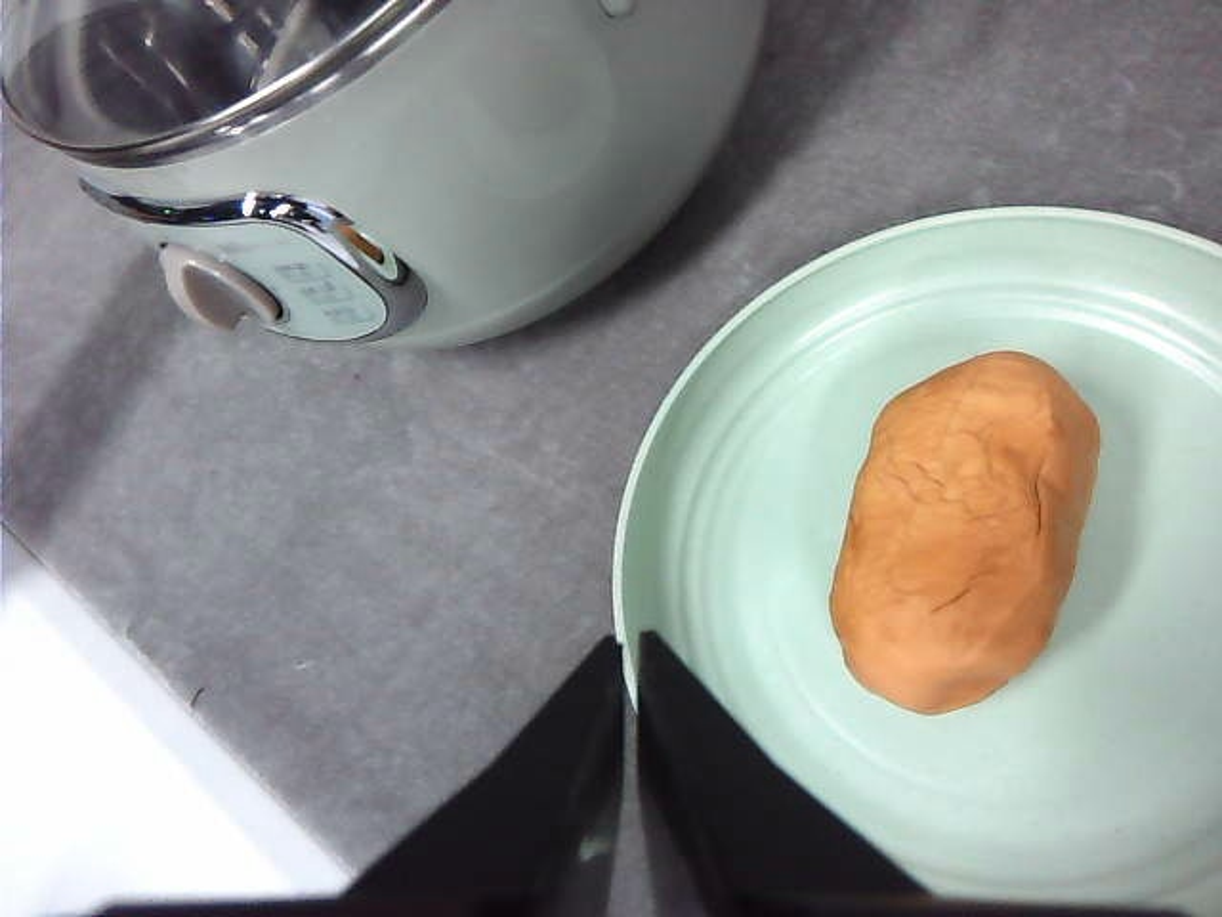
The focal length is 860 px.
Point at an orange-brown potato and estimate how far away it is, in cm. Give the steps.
Pixel: (974, 488)
Edge pixels: (922, 712), (1005, 353)
Apparent span = √((1005 - 922)² + (712 - 353)²) = 368 px
Actual span ≈ 8.8 cm
Depth = focal length · actual span / apparent span = 860 · 8.8 / 368 = 20.6 cm
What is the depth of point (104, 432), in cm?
41.9
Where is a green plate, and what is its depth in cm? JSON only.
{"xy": [1072, 788], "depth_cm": 21.4}
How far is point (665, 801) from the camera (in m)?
0.091
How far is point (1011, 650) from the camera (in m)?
0.190
